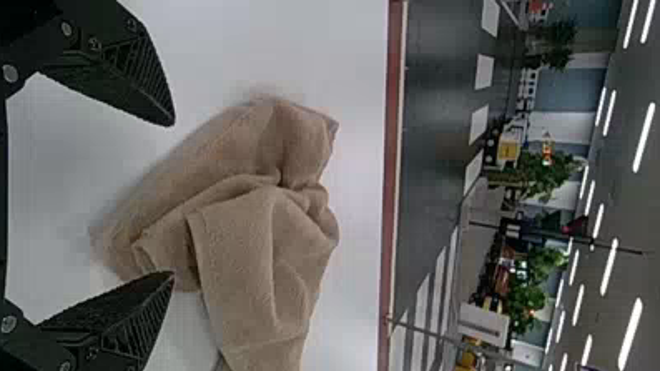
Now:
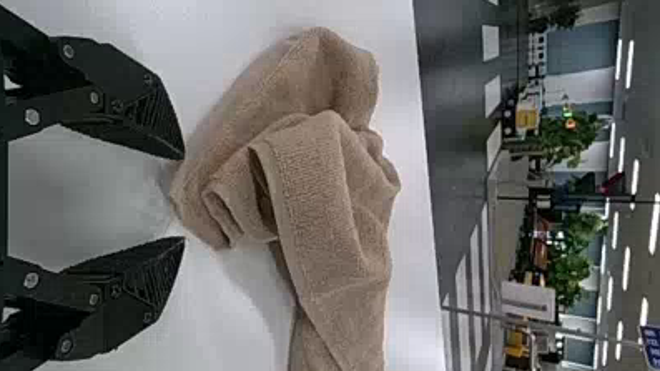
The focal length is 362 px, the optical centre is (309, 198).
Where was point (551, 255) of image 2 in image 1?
[511, 283]
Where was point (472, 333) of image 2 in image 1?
[426, 350]
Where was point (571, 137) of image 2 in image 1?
[545, 174]
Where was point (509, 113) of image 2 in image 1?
[492, 143]
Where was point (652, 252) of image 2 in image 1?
[603, 293]
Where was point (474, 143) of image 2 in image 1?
[454, 167]
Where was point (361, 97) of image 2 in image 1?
[311, 158]
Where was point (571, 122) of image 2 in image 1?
[548, 159]
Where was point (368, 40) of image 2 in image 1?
[334, 94]
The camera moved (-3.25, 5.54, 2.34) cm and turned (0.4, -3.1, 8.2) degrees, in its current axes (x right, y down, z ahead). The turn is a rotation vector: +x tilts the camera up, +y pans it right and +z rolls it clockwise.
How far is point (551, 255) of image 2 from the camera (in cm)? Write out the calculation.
Match in image 1: (511, 283)
Lens distortion: small
Corrected for the turn = (511, 283) rotated by (-0.4, 3.1, -8.2) degrees = (549, 256)
Shift in x = 549 - 551 = -2 px, too small to triangulate
Depth by eye: about 1048.9 cm
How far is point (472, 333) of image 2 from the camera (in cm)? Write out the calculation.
Match in image 1: (426, 350)
Lens distortion: small
Corrected for the turn = (426, 350) rotated by (-0.4, 3.1, -8.2) degrees = (470, 336)
Shift in y = 336 - 333 = 3 px, too small to triangulate
Depth by eye: about 545.9 cm
